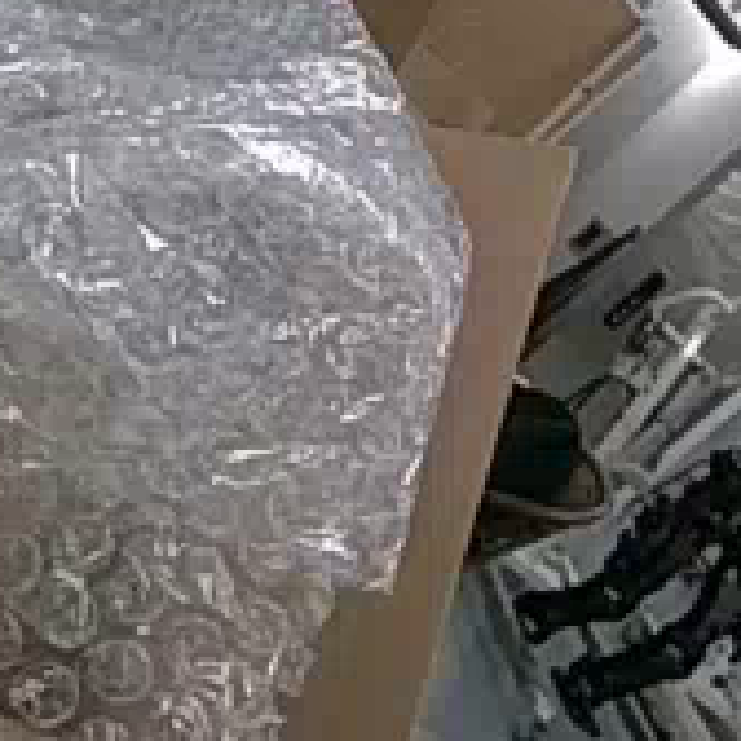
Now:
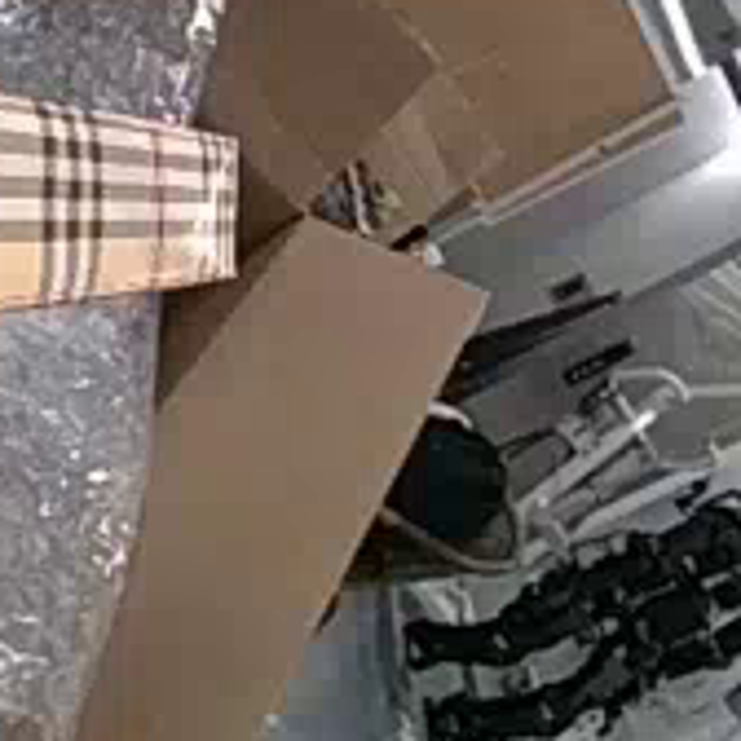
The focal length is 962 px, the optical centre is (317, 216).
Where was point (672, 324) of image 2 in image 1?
[695, 246]
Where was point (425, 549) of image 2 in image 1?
[517, 515]
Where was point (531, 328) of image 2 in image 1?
[561, 284]
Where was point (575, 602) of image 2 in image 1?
[674, 535]
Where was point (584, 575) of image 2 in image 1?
[678, 506]
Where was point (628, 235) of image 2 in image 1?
[632, 170]
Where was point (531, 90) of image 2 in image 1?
[502, 49]
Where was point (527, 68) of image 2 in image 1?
[492, 29]
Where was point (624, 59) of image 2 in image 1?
out of view
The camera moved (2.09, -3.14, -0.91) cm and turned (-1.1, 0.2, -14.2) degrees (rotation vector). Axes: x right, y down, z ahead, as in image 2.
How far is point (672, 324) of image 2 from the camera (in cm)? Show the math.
In image 1: (695, 246)
Lens distortion: small
Without the rotation = (695, 246) rotated by (1.1, -0.2, 14.2) degrees = (674, 319)
Shift in y = 319 - 324 = -5 px, too small to triangulate
Estimated depth ~ 535.1 cm
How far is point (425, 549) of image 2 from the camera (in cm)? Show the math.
In image 1: (517, 515)
Lens distortion: small
Without the rotation = (517, 515) rotated by (1.1, -0.2, 14.2) degrees = (436, 534)
Shift in y = 534 - 549 = -15 px
Pixels from centre = 534 - 216 = 318 px
Depth = (focal length * move down - pixels from centre * move ahead) / shift = (962 * (-3.14) - 318 * (-0.91)) / (-15) = (-3020.68 - (-289.38)) / (-15) = -2731.3 / (-15) = 182.1 cm
